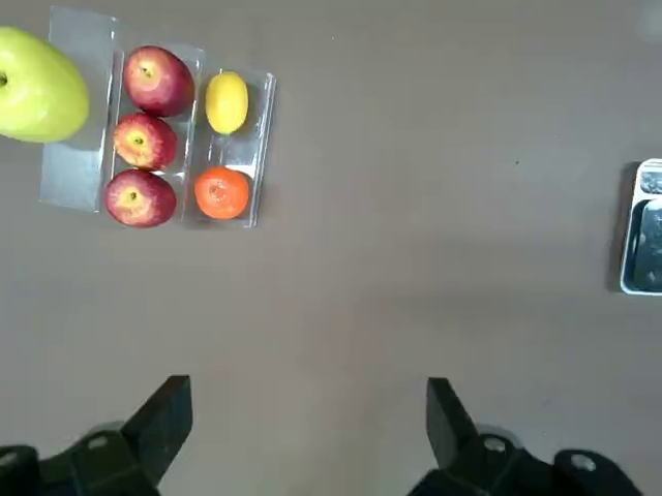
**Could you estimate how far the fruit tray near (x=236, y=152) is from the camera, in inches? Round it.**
24 in or so.

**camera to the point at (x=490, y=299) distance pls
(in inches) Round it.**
Estimated at 25 in.

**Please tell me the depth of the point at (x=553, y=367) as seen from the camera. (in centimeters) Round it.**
Around 66 cm.

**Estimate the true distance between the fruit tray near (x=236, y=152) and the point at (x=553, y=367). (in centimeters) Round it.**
Straight line: 62 cm.

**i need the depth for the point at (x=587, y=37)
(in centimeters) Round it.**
The depth is 59 cm.

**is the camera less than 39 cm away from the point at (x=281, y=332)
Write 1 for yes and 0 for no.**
0

